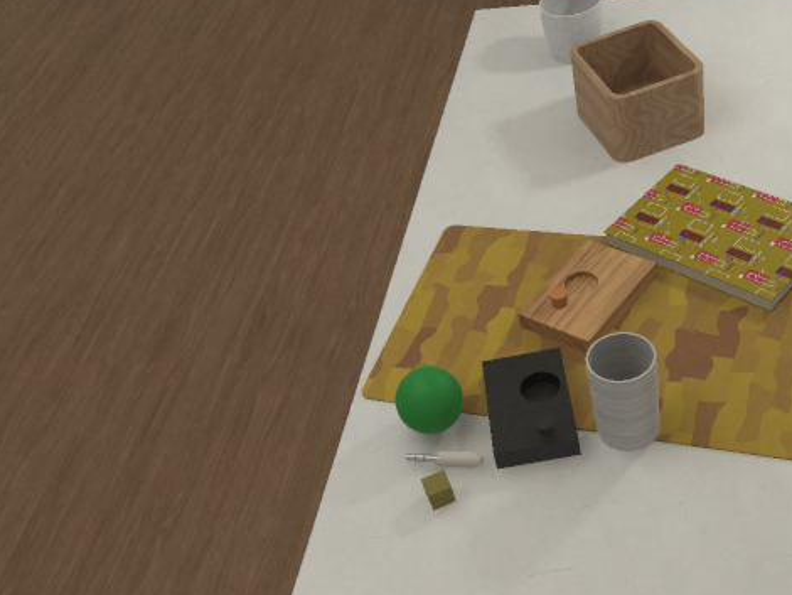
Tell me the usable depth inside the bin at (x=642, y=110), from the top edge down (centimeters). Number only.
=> 7
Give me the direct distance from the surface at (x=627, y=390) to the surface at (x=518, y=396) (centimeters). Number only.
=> 12
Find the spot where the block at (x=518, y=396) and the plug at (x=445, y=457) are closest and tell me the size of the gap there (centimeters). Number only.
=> 1
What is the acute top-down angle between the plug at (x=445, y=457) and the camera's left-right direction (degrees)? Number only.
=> 14
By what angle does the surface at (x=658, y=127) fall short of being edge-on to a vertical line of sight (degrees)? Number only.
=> 0
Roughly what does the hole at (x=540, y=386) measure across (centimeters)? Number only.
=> 4
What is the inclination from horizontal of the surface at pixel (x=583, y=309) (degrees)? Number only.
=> 0
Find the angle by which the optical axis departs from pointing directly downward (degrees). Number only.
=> 49
